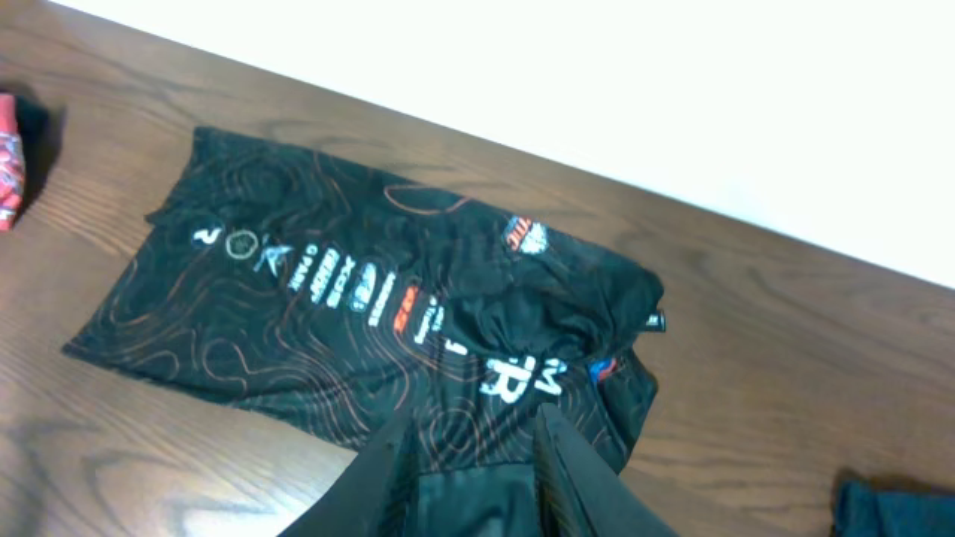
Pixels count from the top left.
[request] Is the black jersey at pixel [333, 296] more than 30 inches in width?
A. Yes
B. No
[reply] B
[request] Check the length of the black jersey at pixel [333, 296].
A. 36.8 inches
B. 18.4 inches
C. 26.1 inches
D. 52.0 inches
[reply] C
